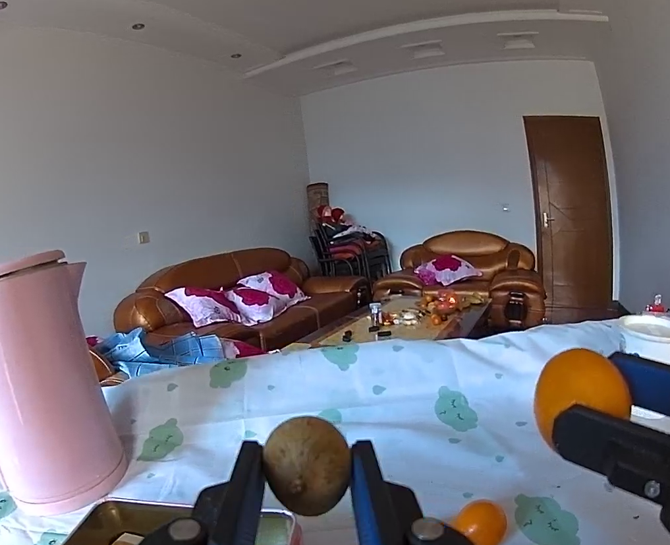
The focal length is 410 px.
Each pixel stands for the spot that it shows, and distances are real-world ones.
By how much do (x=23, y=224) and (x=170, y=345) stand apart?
4.715 ft

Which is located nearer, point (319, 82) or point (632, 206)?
point (632, 206)

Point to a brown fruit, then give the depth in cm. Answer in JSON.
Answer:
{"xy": [306, 474], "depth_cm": 9.5}

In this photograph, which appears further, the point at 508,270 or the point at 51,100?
the point at 508,270

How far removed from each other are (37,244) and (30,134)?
0.747 meters

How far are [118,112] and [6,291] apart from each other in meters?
2.962

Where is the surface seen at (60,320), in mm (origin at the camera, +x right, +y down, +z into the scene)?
(-236, 32, 288)

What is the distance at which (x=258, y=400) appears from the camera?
412mm

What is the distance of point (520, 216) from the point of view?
3.973 metres

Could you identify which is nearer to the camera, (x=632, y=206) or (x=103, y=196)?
(x=103, y=196)

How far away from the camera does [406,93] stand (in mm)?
4302

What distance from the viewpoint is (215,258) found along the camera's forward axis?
3142mm

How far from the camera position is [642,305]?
2.956 m

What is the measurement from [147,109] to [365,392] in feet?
10.473

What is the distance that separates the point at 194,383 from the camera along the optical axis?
16.77 inches

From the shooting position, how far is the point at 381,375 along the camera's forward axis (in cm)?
43.4

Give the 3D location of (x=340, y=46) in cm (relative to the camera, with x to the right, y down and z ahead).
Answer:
(9.6, -226.0, 355.4)

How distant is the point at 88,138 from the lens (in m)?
2.343
